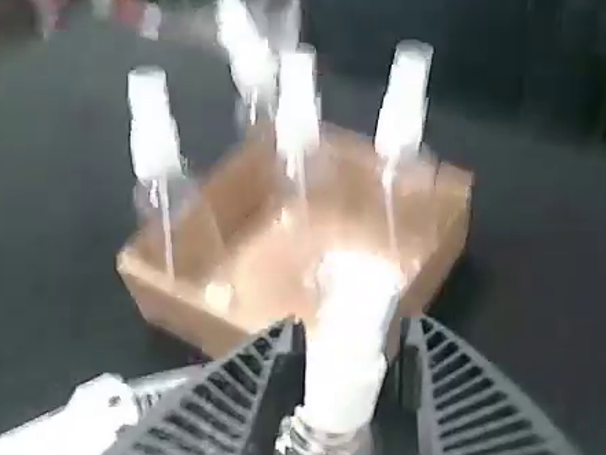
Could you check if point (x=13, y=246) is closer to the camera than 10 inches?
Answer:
no
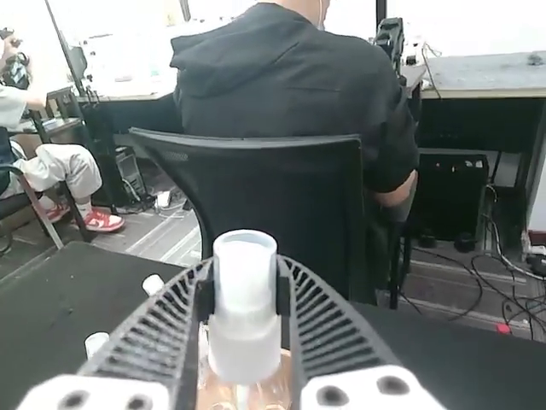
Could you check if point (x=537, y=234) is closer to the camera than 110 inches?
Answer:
yes
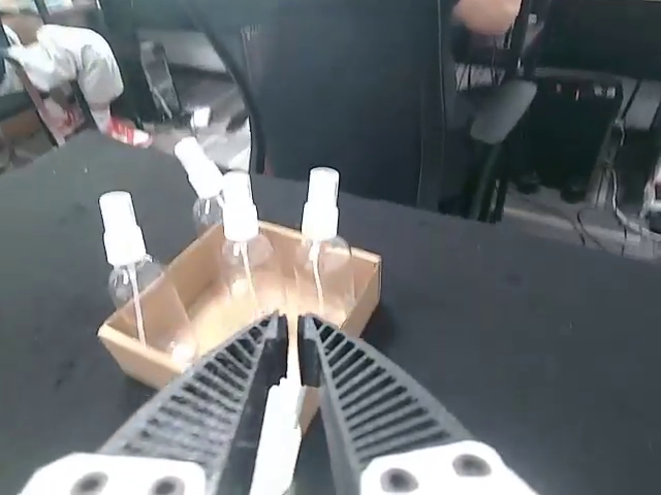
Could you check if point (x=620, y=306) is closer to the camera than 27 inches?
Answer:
yes
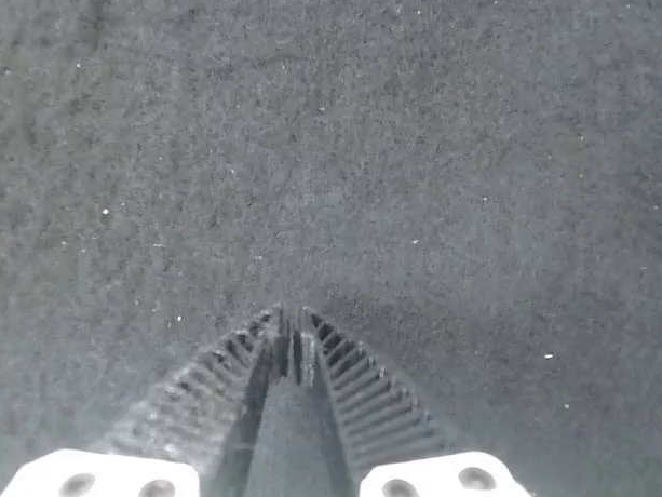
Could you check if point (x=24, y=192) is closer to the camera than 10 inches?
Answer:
yes
